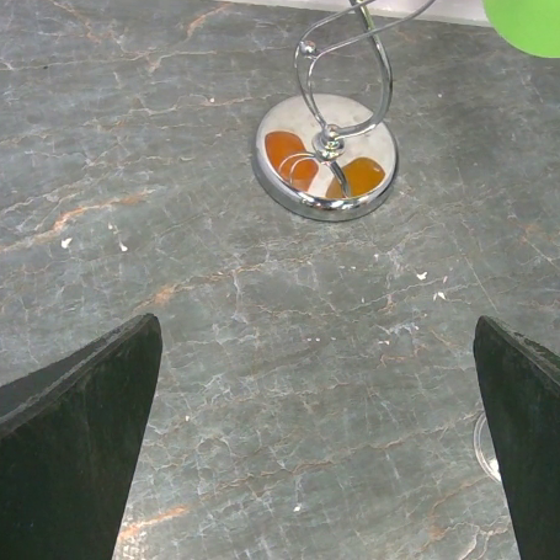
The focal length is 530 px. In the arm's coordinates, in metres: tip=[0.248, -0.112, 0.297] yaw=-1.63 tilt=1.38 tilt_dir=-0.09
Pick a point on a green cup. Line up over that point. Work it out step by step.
Green cup: at (552, 6)
Going straight down, the gripper lands at: (257, 469)
Offset right in the picture ≈ 0.142 m
Offset up in the picture ≈ 0.225 m
Picture right, in the arm's axes = (cos(yaw), sin(yaw)) = (cos(-1.63), sin(-1.63)) = (-0.059, -0.998)
Picture up, in the arm's axes = (-sin(yaw), cos(yaw)) = (0.998, -0.059)
Move = offset right * picture right + offset up * picture up = 0.142 * (-0.059, -0.998) + 0.225 * (0.998, -0.059) = (0.216, -0.155) m
Target = tip + move = (0.248, -0.112) + (0.216, -0.155) = (0.464, -0.267) m
Distance to move = sqrt(0.216^2 + (-0.155)^2) = 0.266 m
Lined up already (within 0.02 m)? 0.266 >= 0.02, so no
